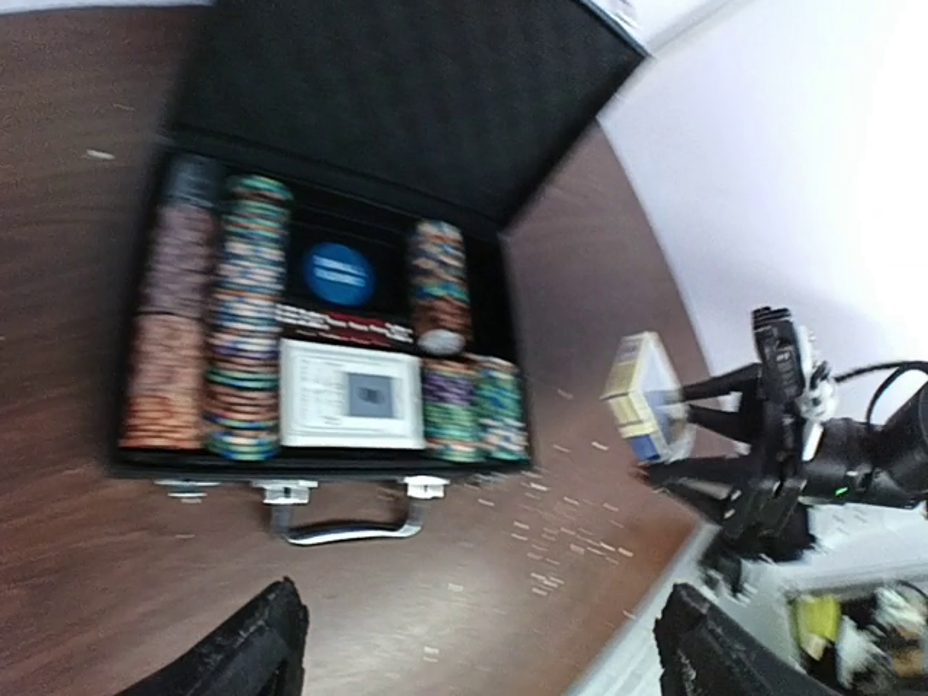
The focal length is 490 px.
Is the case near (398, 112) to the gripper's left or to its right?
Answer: left
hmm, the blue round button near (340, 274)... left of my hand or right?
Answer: left
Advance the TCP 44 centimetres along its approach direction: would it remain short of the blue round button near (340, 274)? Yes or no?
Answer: No.
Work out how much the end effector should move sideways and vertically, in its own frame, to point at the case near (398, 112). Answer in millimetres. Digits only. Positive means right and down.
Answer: -59, -119
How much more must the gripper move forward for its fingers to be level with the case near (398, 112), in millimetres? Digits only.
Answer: 288
